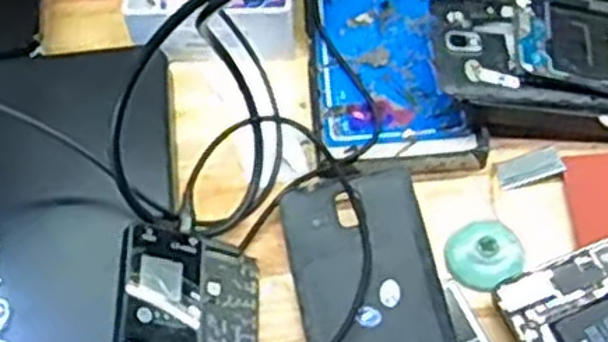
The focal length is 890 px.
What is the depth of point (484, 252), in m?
0.493
